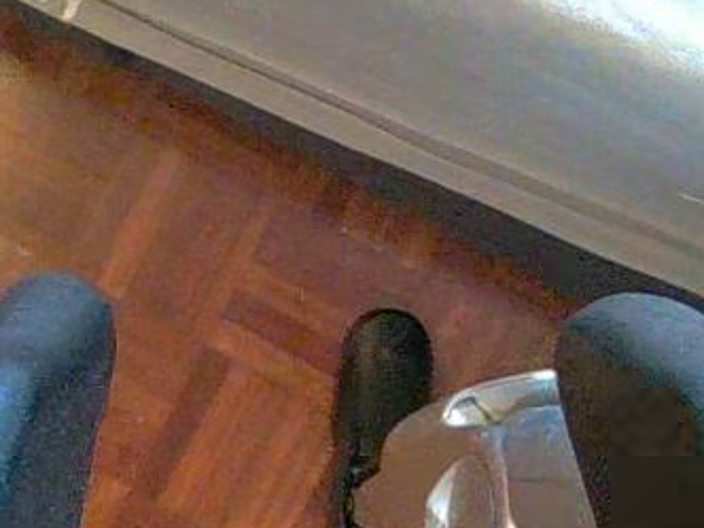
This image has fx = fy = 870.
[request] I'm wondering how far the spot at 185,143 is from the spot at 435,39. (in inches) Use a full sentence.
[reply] Going straight from the spot at 435,39 to the spot at 185,143 covers 16 in.
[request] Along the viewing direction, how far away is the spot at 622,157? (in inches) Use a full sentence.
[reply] The spot at 622,157 has a depth from the camera of 13 in.
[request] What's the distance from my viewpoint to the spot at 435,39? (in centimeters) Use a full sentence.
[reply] From the lens, the spot at 435,39 is about 30 cm away.
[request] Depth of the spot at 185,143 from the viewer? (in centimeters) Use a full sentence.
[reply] The camera sees the spot at 185,143 at a depth of 66 cm.
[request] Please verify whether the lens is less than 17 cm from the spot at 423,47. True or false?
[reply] False
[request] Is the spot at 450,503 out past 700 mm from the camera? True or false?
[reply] False
